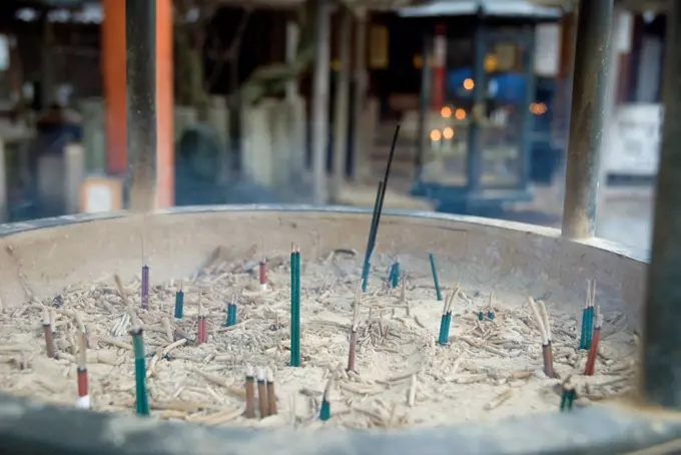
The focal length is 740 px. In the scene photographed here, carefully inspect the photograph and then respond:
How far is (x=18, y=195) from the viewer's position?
754 centimetres

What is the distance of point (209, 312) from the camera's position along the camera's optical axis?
3.04 metres

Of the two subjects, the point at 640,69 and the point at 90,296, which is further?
the point at 640,69

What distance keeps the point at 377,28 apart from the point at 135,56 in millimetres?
7202

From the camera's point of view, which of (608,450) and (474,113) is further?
(474,113)

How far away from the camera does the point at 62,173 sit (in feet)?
22.2

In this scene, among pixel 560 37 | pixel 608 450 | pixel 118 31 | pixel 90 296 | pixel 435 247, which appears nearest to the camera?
pixel 608 450

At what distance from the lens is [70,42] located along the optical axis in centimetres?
1112

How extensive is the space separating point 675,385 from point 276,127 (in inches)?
303

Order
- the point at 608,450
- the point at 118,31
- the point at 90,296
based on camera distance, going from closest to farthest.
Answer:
the point at 608,450 < the point at 90,296 < the point at 118,31

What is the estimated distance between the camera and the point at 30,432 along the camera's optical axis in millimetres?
1271

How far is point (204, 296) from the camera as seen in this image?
327 cm

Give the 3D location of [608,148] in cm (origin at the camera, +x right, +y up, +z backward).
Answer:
(306, 90, -847)

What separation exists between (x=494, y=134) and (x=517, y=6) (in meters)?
1.30

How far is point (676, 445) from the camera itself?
137cm

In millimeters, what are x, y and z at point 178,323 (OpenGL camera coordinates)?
(-626, -370, -2871)

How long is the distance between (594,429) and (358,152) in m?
9.21

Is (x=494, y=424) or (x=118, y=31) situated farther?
(x=118, y=31)

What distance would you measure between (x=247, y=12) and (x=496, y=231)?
285 inches

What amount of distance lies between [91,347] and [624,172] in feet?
26.7

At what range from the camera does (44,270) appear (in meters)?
3.13

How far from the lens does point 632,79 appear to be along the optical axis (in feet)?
32.8

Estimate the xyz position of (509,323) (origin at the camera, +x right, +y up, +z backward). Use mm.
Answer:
(681, -386, -2994)
